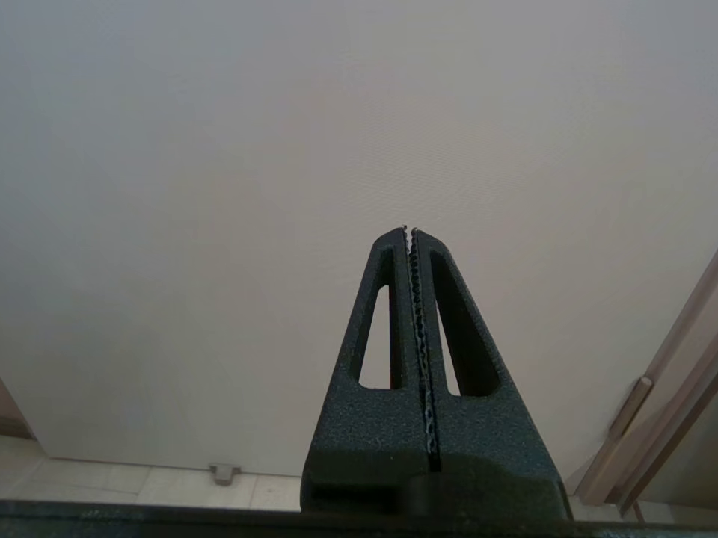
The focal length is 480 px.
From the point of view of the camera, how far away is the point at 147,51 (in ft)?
1.417

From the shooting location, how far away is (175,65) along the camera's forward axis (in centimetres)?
43.7

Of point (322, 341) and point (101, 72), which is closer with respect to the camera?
point (101, 72)

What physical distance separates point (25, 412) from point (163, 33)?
2.276 feet

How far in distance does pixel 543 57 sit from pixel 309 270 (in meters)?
0.321

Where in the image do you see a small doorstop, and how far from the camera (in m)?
(224, 472), 0.815 m

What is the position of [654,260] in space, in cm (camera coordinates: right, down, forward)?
(32.0, -0.9, 51.6)

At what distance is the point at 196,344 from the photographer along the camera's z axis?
64.8 centimetres

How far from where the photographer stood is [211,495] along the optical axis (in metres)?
0.807

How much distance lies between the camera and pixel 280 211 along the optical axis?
1.693 feet

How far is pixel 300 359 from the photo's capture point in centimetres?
64.9

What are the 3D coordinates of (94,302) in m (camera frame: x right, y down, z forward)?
(-0.341, 0.043, 0.618)

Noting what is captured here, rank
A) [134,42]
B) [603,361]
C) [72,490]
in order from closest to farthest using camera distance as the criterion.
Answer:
[134,42] → [603,361] → [72,490]

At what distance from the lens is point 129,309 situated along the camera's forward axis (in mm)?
622

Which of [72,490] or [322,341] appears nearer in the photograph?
[322,341]

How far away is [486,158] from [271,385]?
43.1 cm

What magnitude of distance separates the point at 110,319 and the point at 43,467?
44.1 centimetres

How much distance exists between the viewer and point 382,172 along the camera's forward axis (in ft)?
1.578
